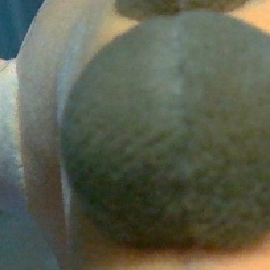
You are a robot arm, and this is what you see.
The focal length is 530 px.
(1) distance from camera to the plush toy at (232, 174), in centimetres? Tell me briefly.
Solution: The plush toy at (232, 174) lies at roughly 5.4 cm from the camera.
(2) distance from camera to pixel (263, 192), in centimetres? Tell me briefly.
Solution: Pixel (263, 192) lies at roughly 5.6 cm from the camera.
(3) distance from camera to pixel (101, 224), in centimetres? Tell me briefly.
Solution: Pixel (101, 224) lies at roughly 6.1 cm from the camera.
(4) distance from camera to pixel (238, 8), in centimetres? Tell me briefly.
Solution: Pixel (238, 8) lies at roughly 6.5 cm from the camera.
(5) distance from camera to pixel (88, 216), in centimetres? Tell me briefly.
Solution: Pixel (88, 216) lies at roughly 6.3 cm from the camera.
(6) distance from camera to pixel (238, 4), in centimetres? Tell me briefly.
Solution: Pixel (238, 4) lies at roughly 6.5 cm from the camera.
